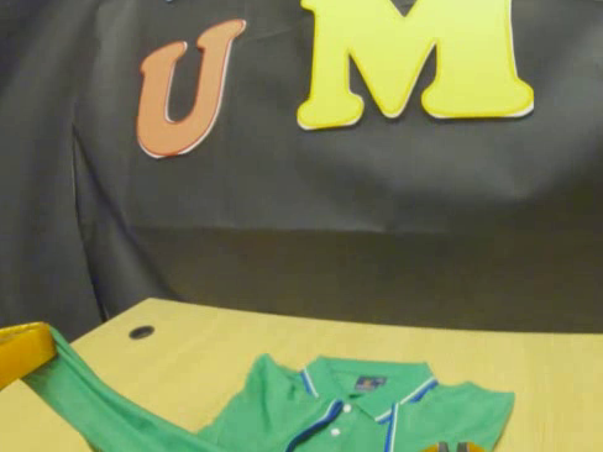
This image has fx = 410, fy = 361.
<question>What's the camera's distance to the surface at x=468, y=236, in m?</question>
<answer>Roughly 0.487 m</answer>
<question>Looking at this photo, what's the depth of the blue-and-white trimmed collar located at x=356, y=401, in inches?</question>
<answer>Roughly 16.0 in</answer>
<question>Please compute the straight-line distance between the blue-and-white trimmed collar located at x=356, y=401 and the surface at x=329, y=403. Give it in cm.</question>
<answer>Roughly 3.2 cm</answer>
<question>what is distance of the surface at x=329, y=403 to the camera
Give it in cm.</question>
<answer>Roughly 41.1 cm</answer>
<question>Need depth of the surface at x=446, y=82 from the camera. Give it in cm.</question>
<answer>Roughly 47.5 cm</answer>
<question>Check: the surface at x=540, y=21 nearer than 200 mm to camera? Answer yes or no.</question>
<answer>No</answer>
